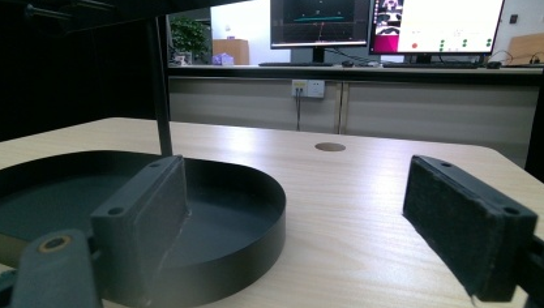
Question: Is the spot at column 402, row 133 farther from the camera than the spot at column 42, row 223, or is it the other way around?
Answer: the spot at column 402, row 133

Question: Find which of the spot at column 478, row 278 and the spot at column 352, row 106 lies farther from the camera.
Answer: the spot at column 352, row 106

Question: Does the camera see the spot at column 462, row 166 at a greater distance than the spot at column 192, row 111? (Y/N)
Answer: N

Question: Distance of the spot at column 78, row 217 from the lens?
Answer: 25.0 cm

